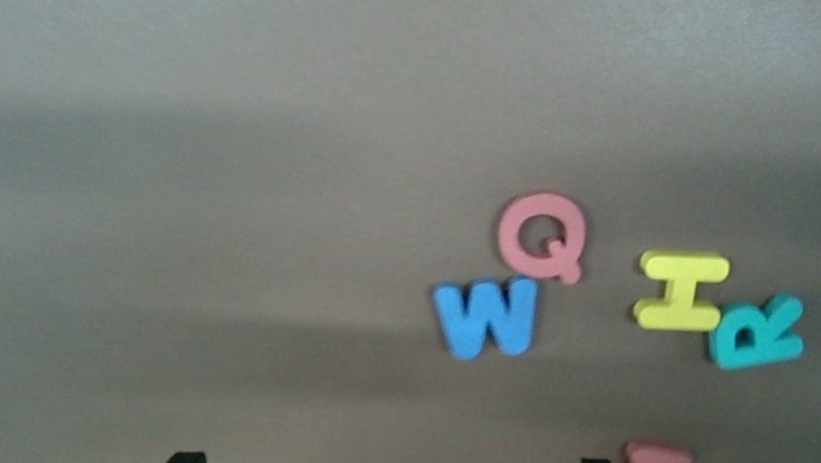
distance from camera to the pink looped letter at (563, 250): 9 inches.
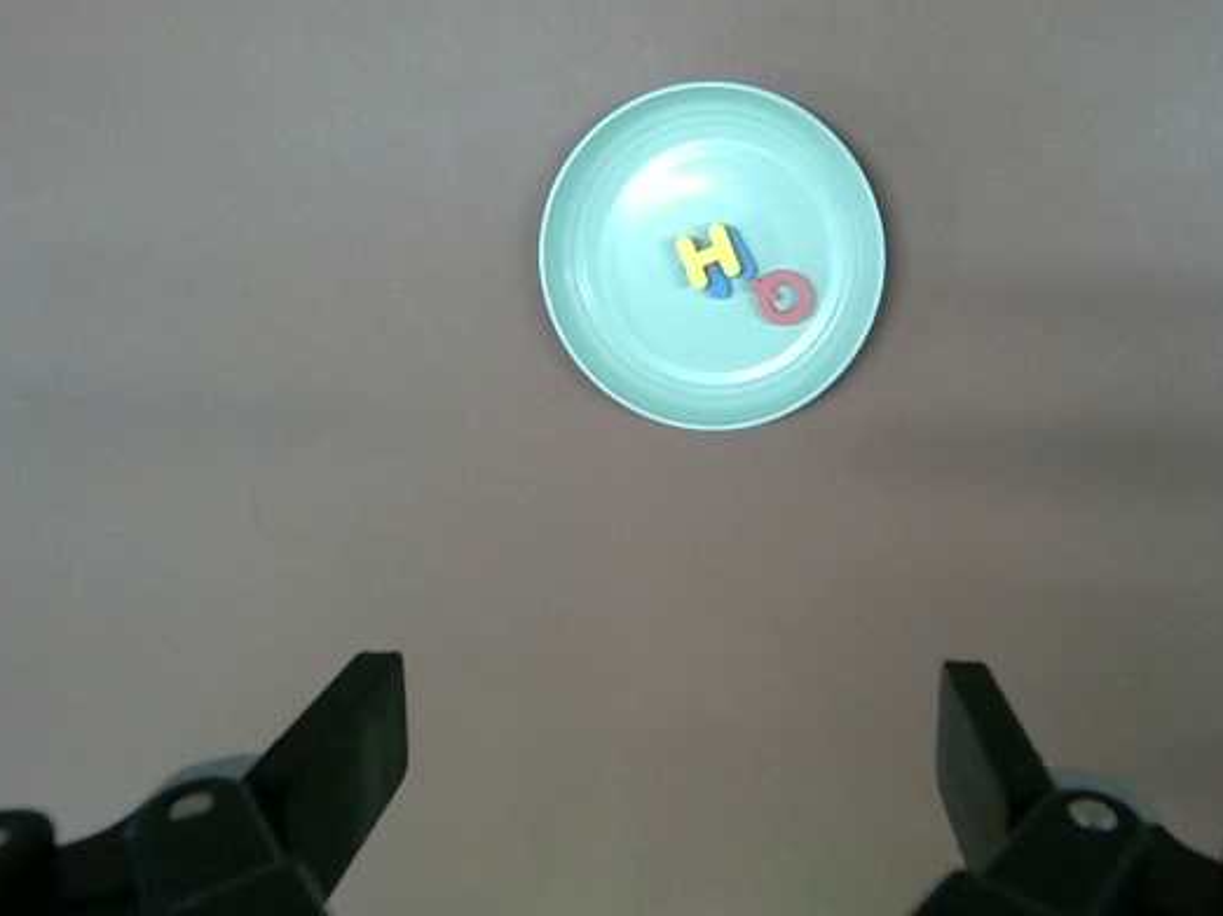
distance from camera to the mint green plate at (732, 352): 22 inches.
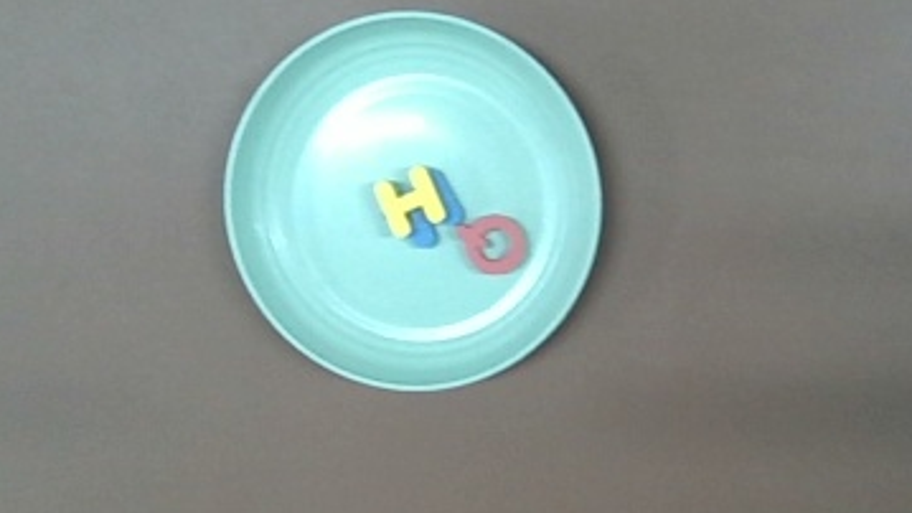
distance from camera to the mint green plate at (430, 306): 22 inches.
